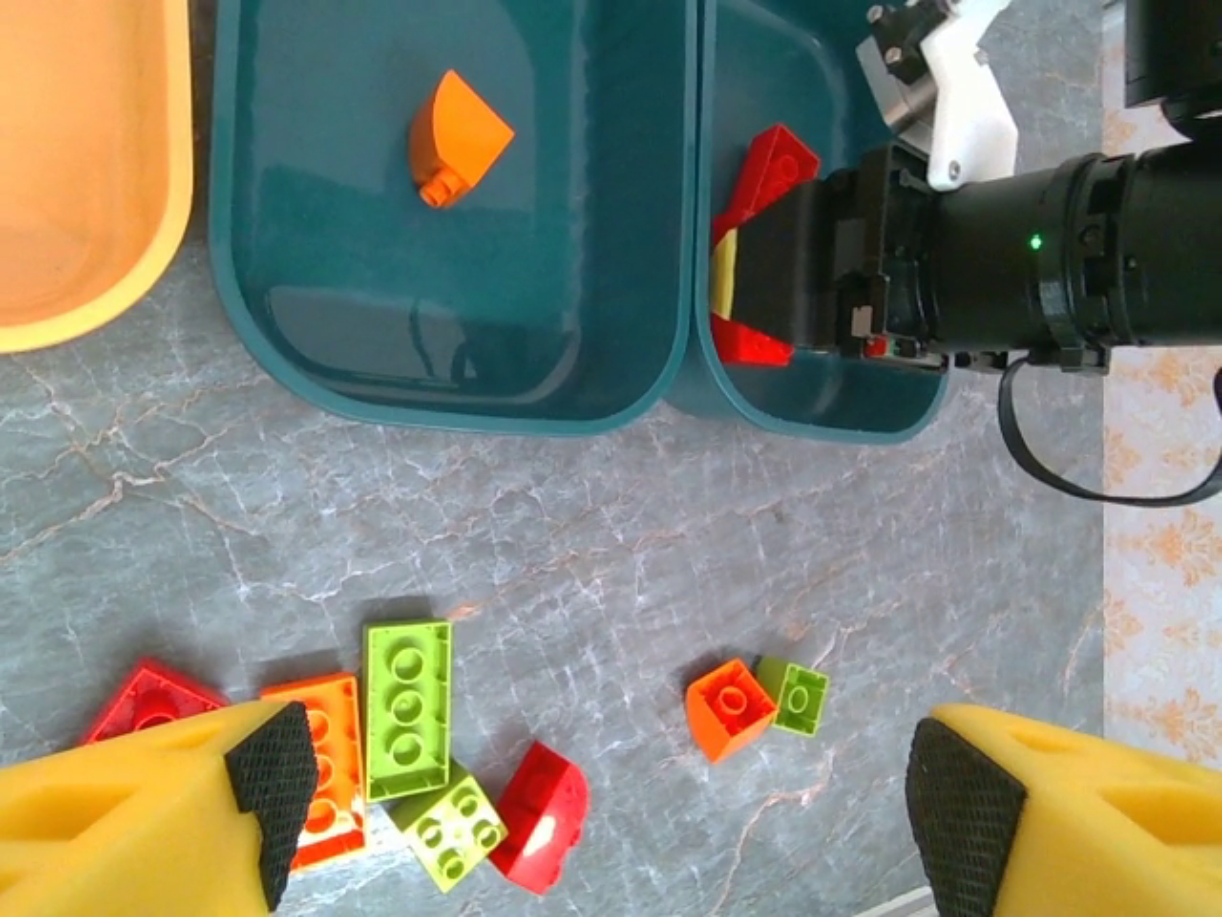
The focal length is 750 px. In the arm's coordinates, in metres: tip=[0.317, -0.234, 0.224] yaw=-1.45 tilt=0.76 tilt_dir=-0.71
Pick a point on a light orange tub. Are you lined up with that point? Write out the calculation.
Light orange tub: at (96, 71)
Where the gripper would land if lowered vertically: (279, 577)
Error right in the image ≈ -0.056 m
Error up in the image ≈ 0.166 m
Image right, in the arm's axes = (cos(yaw), sin(yaw)) = (cos(-1.45), sin(-1.45)) = (0.121, -0.993)
Image up, in the arm's axes = (-sin(yaw), cos(yaw)) = (0.993, 0.121)
Move = error right × image right + error up × image up = -0.056 × (0.121, -0.993) + 0.166 × (0.993, 0.121) = (0.158, 0.076) m
Target = tip + move = (0.317, -0.234) + (0.158, 0.076) = (0.475, -0.158) m
Distance to move = √(0.158² + 0.076²) = 0.175 m
Lined up (within 0.02 m)? 0.175 ≥ 0.02, so no
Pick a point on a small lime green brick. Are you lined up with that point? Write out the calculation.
Small lime green brick: at (795, 688)
Where the gripper would land if lowered vertically: (279, 577)
Error right in the image ≈ 0.236 m
Error up in the image ≈ -0.072 m
Image right, in the arm's axes = (cos(yaw), sin(yaw)) = (cos(-1.45), sin(-1.45)) = (0.121, -0.993)
Image up, in the arm's axes = (-sin(yaw), cos(yaw)) = (0.993, 0.121)
Move = error right × image right + error up × image up = 0.236 × (0.121, -0.993) + (-0.072) × (0.993, 0.121) = (-0.043, -0.243) m
Target = tip + move = (0.317, -0.234) + (-0.043, -0.243) = (0.274, -0.477) m
Distance to move = √((-0.043)² + (-0.243)²) = 0.247 m
Lined up (within 0.02 m)? 0.247 ≥ 0.02, so no
